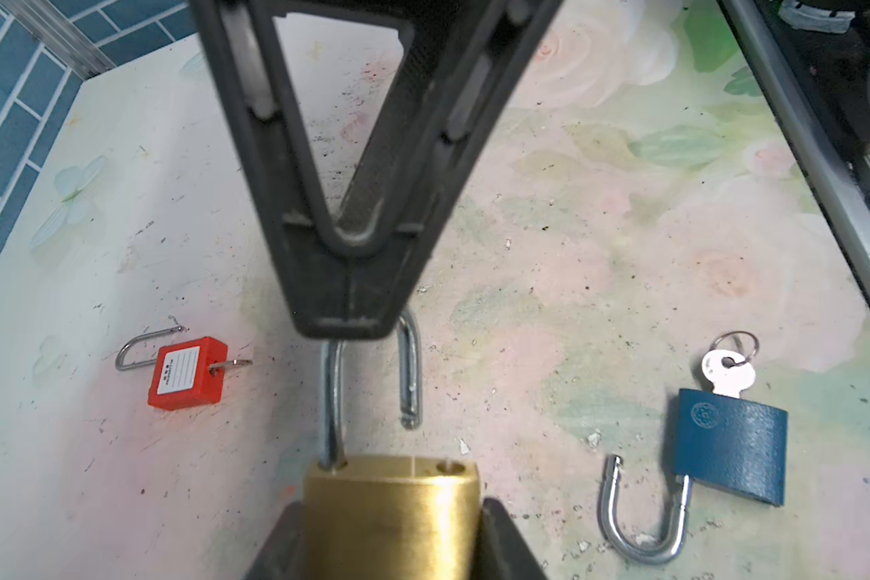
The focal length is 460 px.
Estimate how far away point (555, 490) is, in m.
0.215
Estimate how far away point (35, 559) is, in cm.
31.3
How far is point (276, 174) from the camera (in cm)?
6.2
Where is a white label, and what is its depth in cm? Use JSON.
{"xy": [183, 362], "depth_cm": 31.1}
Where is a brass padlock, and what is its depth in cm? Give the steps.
Position in the image: (391, 512)
Edges: (305, 478), (480, 491)
Apparent span = sqrt((480 - 305)^2 + (491 - 478)^2) = 175 px
Real span: about 3.4 cm
Depth = focal length * real span / apparent span = 460 * 3.4 / 175 = 8.9 cm
